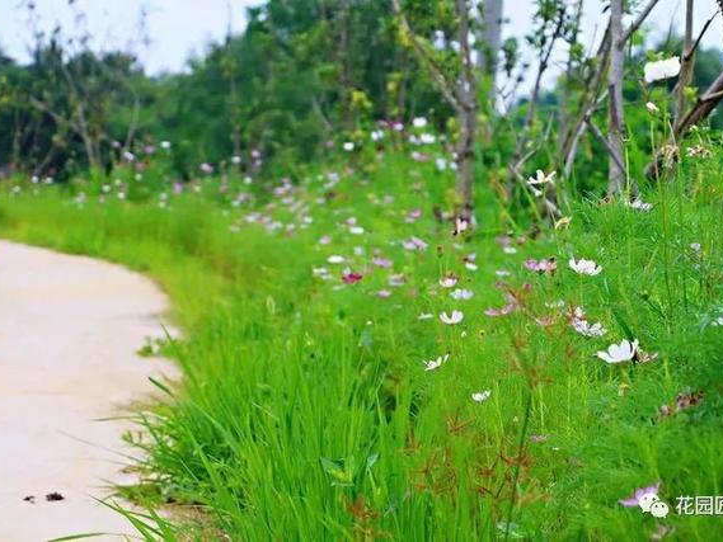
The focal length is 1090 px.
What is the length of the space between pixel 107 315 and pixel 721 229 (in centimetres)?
471

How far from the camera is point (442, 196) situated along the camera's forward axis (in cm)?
832

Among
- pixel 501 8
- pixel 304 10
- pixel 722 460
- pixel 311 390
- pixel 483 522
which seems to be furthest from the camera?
pixel 304 10

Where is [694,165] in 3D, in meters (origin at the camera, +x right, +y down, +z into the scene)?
(0.91, -0.29, 2.97)

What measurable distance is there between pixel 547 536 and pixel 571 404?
12.6 inches

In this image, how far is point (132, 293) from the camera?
7.35 m

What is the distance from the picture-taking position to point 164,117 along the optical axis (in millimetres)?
20527

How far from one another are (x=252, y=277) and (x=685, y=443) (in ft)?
17.9

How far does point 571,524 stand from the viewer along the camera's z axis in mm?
1967

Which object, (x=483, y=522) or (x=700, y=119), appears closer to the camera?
(x=483, y=522)

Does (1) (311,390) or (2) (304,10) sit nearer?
(1) (311,390)

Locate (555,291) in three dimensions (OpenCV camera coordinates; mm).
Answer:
(495, 52, 2774)

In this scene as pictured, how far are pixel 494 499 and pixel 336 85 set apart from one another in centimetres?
1044

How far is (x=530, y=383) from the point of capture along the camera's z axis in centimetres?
174

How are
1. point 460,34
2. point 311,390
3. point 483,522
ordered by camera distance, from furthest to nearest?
point 460,34, point 311,390, point 483,522

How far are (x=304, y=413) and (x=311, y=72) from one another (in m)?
14.0

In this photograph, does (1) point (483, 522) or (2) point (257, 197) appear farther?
(2) point (257, 197)

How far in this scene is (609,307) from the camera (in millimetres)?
2630

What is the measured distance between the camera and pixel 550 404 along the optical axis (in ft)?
8.40

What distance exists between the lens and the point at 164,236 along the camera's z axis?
9.43 m

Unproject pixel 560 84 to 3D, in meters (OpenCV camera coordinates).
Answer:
(1.55, -1.45, 8.48)

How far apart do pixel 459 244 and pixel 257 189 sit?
8209 mm

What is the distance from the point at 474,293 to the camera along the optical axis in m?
3.68
